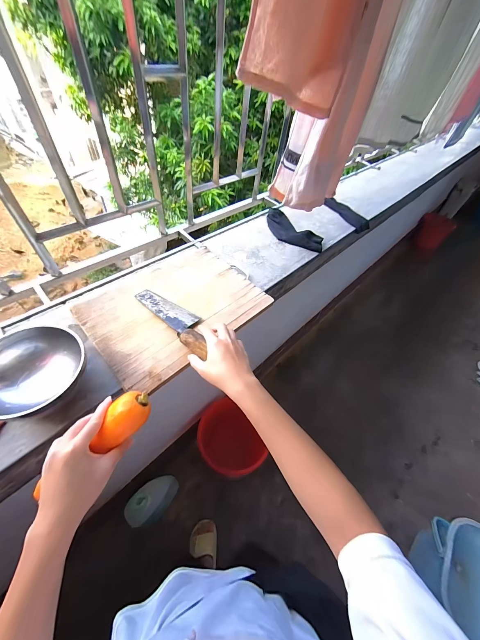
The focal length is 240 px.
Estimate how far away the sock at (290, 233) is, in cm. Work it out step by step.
Endpoints: (266, 216), (320, 252)
Actual size ≈ 22.4 cm
Size in the image = √((320 - 266)² + (252 - 216)²) = 65 px
Depth = focal length × actual size / size in the image = 240 × 22.4 / 65 = 82.7 cm
